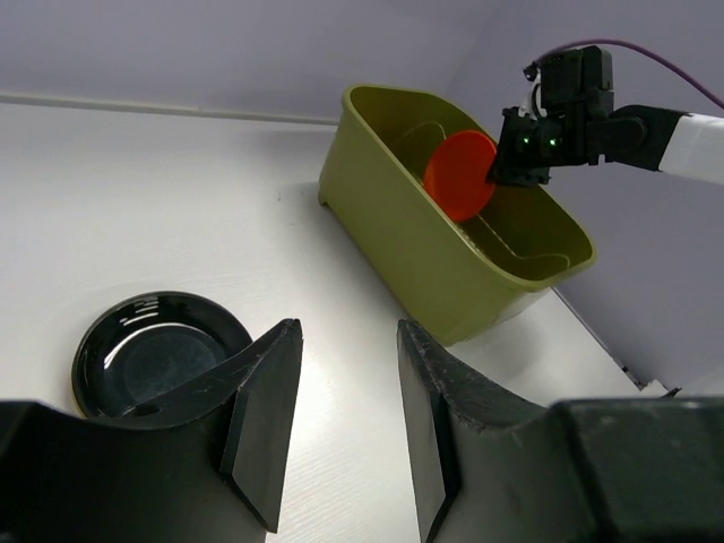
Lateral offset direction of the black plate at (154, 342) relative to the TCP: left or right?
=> The answer is left.
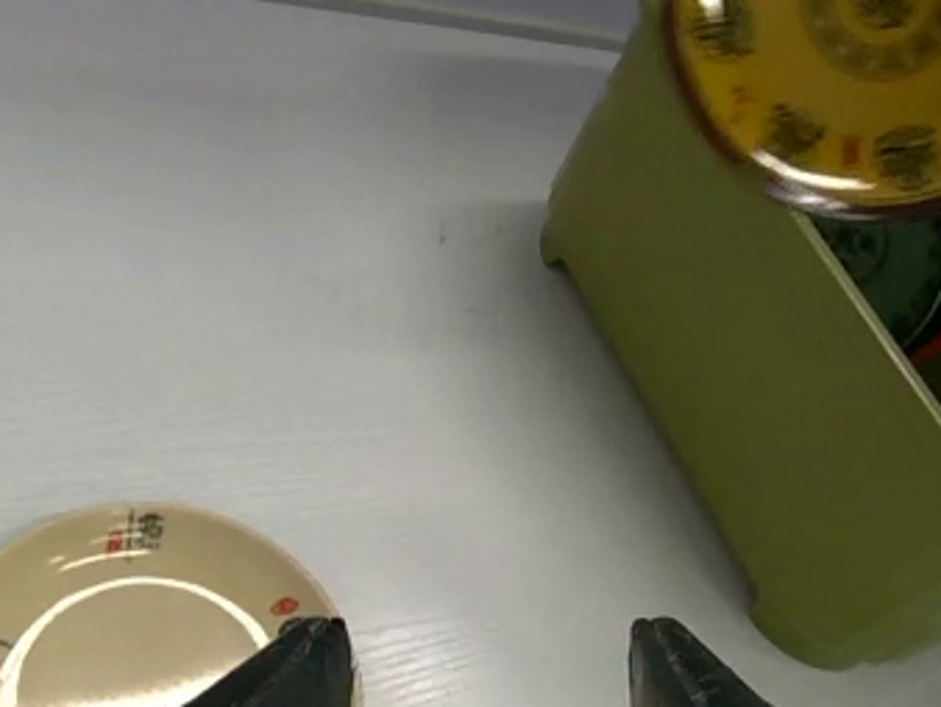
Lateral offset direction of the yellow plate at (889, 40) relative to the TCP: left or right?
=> The answer is right.
